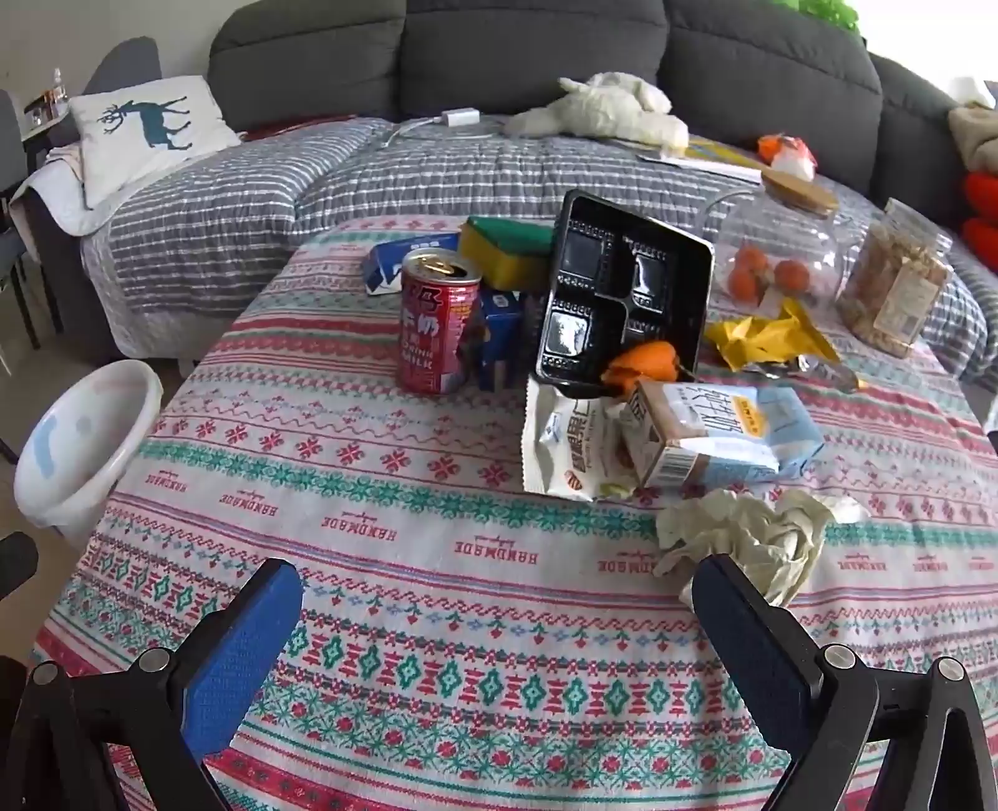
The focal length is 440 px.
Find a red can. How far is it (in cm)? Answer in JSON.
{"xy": [441, 280], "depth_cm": 23.3}
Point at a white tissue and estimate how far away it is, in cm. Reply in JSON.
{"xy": [774, 544], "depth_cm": 15.1}
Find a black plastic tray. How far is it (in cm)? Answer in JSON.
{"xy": [629, 277], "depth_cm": 25.4}
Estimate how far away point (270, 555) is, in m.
0.194
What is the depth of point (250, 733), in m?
0.129
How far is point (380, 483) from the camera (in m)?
0.231
